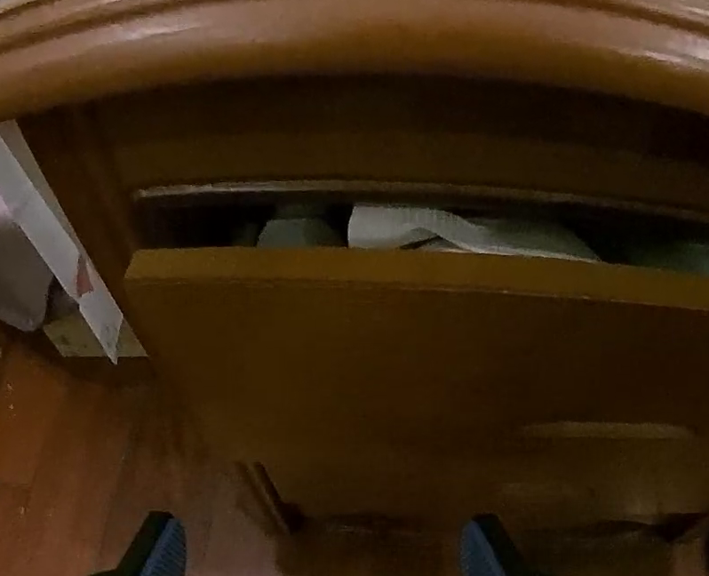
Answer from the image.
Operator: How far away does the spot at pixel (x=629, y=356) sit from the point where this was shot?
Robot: 17.5cm
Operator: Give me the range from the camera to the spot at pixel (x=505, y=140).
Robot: 15.1cm
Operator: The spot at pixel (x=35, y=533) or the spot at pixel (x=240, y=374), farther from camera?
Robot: the spot at pixel (x=35, y=533)
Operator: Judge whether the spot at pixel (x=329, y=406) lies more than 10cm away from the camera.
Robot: yes
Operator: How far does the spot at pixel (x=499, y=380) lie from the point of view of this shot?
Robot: 19.8cm
